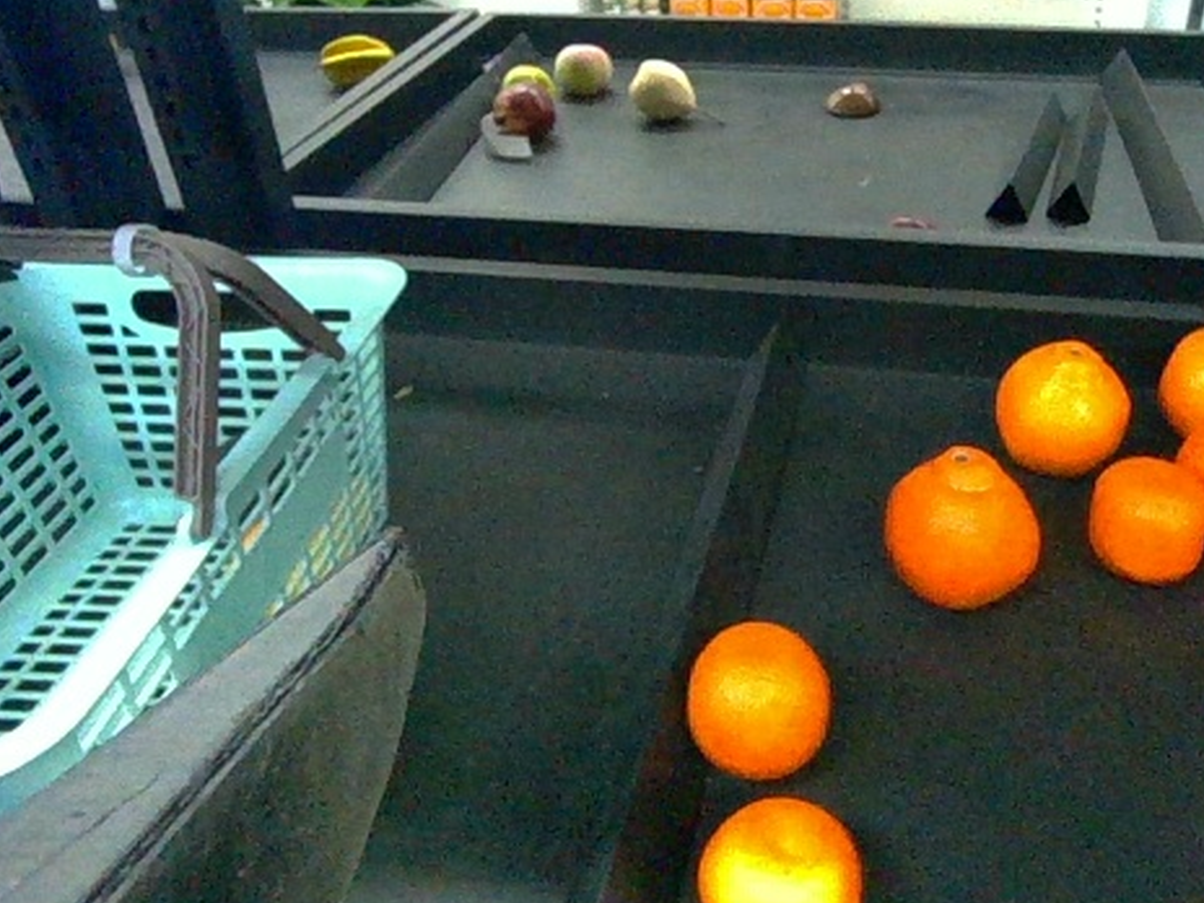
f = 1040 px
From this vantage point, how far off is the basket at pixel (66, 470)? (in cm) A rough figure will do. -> 72
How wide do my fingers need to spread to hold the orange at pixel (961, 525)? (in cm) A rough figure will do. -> 10
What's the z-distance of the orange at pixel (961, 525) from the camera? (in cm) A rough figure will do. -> 63
